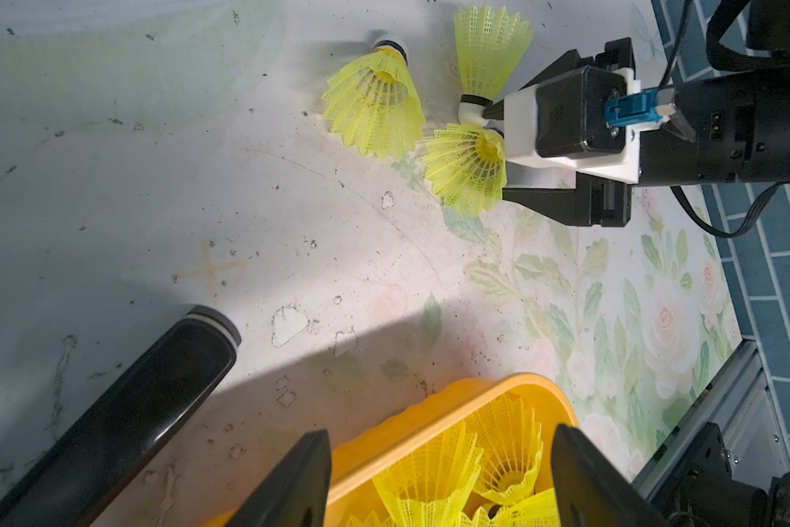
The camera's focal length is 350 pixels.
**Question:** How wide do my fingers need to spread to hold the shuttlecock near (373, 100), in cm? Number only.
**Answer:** 5.9

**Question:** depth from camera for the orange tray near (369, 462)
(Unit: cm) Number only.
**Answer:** 15.1

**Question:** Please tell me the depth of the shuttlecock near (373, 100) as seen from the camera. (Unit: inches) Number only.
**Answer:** 9.1

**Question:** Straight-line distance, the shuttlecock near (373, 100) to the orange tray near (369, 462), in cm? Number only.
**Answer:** 19.2

